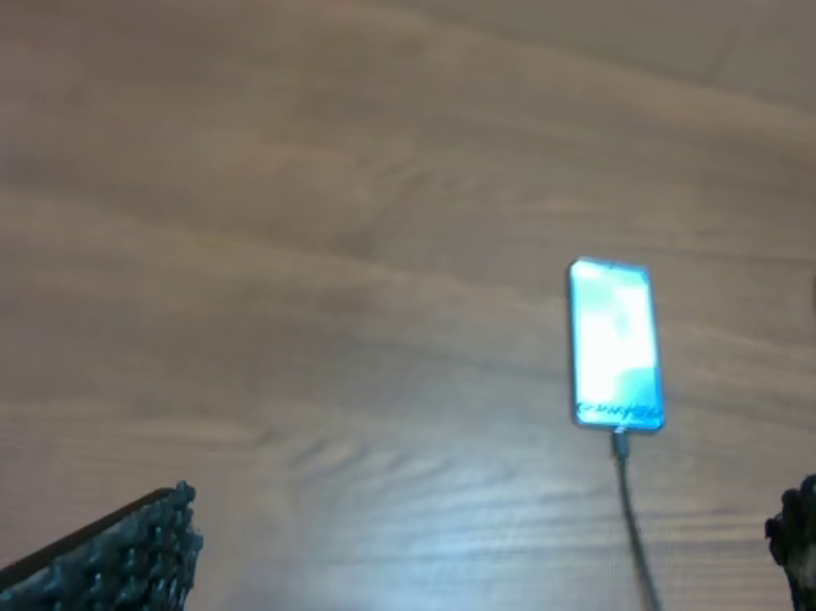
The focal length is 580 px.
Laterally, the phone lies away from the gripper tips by 12.4 centimeters right.
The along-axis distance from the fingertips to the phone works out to 33.3 centimeters.
